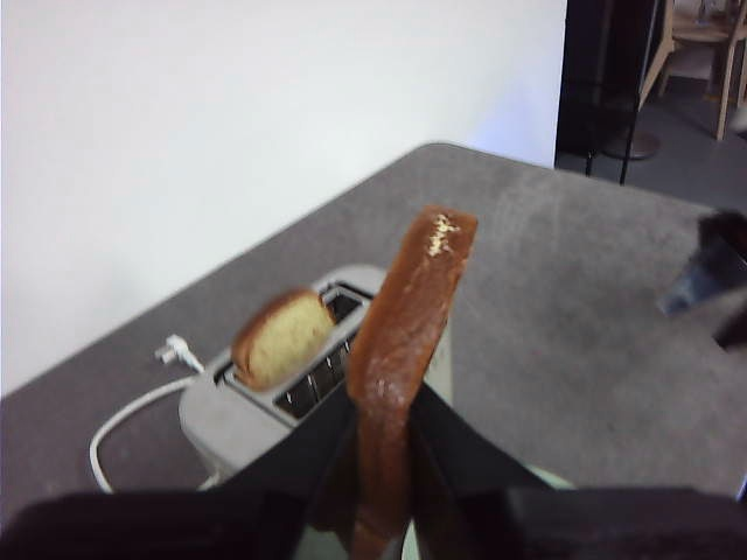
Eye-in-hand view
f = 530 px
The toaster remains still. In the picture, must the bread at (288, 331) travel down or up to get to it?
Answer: down
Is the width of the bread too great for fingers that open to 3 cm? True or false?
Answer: true
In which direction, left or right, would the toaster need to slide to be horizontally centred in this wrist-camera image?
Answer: right
